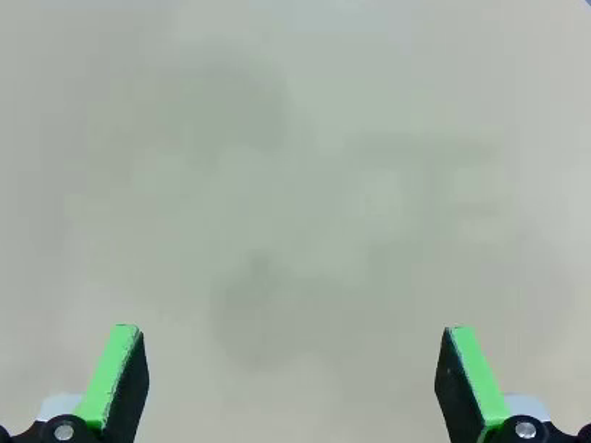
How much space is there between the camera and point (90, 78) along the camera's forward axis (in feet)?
0.815

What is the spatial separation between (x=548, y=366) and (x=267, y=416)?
174 millimetres

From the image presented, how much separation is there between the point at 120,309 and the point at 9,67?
140 mm

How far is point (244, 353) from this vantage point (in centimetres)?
25.5

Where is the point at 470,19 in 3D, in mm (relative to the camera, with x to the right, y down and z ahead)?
(109, -125, 297)

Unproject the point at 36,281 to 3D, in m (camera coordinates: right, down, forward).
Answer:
(-0.127, 0.031, 0.237)

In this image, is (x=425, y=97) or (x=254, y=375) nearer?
(x=254, y=375)

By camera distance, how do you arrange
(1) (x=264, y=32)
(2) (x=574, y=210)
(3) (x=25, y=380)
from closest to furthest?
(3) (x=25, y=380)
(1) (x=264, y=32)
(2) (x=574, y=210)

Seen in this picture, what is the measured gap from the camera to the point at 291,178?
267 mm

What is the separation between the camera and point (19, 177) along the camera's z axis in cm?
23.8

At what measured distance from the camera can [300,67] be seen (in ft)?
0.892

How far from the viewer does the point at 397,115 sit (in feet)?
0.924

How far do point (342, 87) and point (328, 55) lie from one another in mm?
20

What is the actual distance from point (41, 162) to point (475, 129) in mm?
240

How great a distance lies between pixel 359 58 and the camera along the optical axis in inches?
11.00

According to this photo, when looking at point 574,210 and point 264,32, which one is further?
point 574,210

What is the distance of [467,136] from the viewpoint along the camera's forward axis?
0.950 ft

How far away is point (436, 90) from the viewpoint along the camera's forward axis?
28.8 centimetres

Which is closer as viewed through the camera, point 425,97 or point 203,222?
point 203,222

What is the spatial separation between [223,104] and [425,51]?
122 millimetres

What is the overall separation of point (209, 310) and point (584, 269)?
23.3 cm

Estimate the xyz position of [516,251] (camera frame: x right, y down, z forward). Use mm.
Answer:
(130, 19, 291)

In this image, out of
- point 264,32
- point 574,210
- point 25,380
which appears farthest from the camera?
point 574,210
